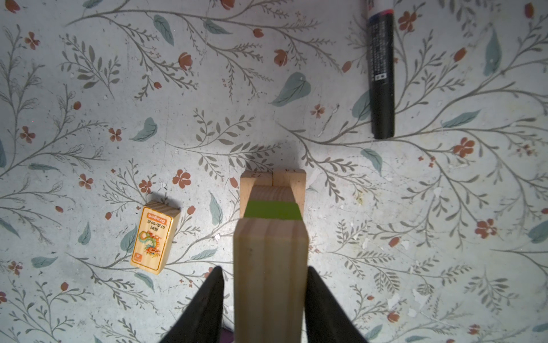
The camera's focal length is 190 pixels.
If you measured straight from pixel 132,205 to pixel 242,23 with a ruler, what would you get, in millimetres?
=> 180
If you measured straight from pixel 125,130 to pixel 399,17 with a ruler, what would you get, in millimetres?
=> 238
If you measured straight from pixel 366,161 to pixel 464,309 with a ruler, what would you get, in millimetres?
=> 177
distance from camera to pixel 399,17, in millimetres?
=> 143
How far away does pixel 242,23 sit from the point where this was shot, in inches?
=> 5.9
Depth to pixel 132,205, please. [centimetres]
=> 18.4
